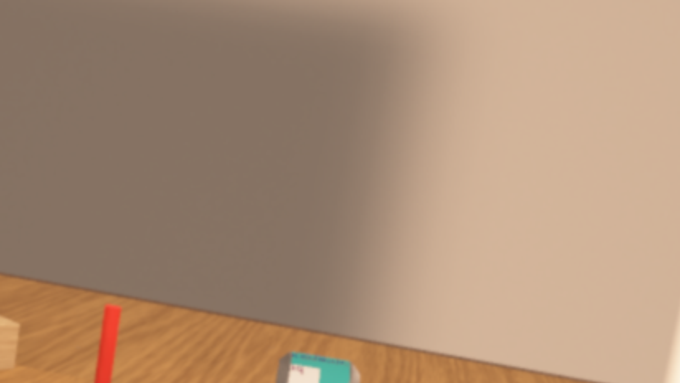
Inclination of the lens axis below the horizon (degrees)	2
